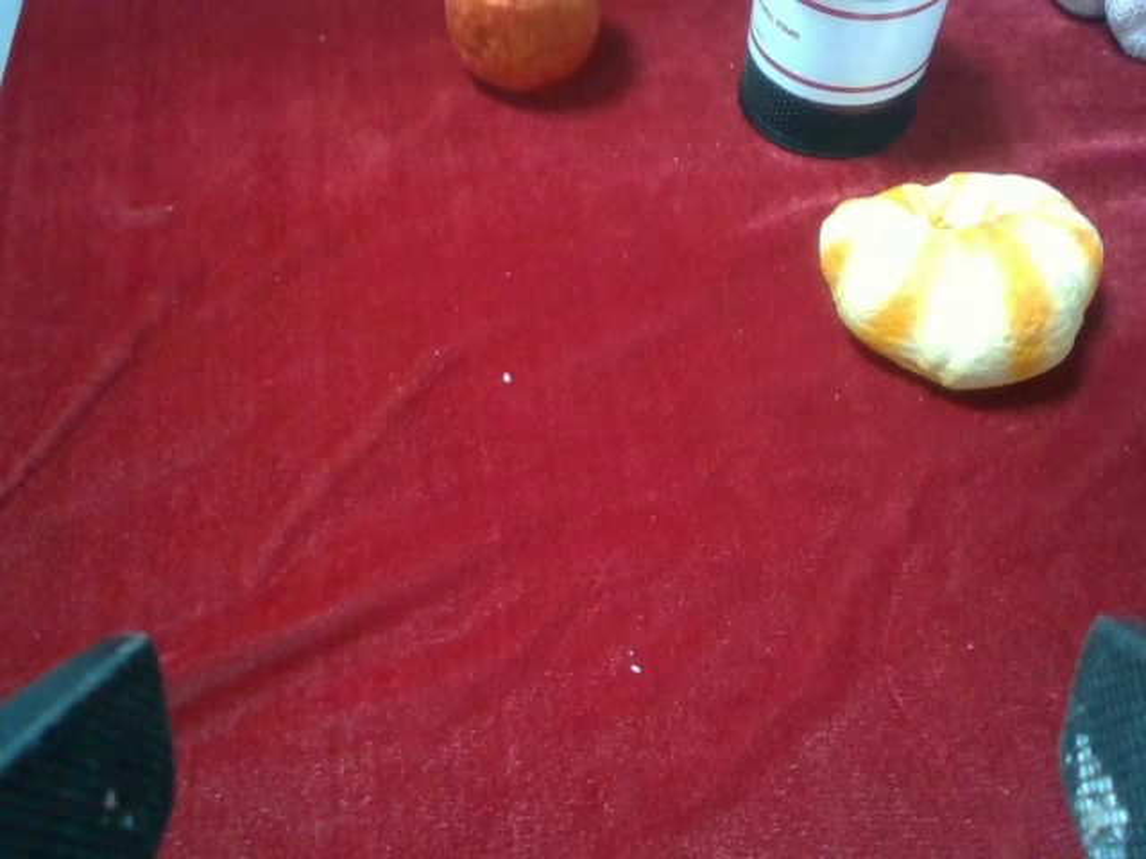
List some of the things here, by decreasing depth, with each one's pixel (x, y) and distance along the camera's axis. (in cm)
- black white bottle: [821, 77]; 46.4 cm
- yellow white pumpkin: [960, 280]; 40.3 cm

